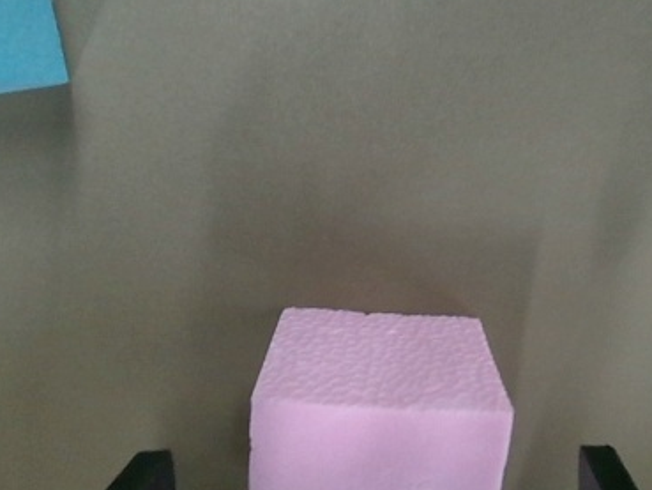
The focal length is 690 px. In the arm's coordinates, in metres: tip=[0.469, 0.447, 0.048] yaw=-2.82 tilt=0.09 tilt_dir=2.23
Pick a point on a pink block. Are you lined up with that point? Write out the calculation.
Pink block: at (380, 414)
Where the gripper would land: (377, 459)
Gap right in the image ~ 0.002 m
Gap up in the image ~ 0.017 m
Image right, in the arm's axes = (cos(yaw), sin(yaw)) = (cos(-2.82), sin(-2.82)) = (-0.949, -0.316)
Image up, in the arm's axes = (-sin(yaw), cos(yaw)) = (0.316, -0.949)
Move = gap right * image right + gap up * image up = 0.002 * (-0.949, -0.316) + 0.017 * (0.316, -0.949) = (0.003, -0.017) m
New position = tip + move = (0.469, 0.447) + (0.003, -0.017) = (0.472, 0.430) m
Distance to move = sqrt(0.003**2 + (-0.017)**2) = 0.017 m
Lined up (within 0.02 m)? 0.017 < 0.02, so yes
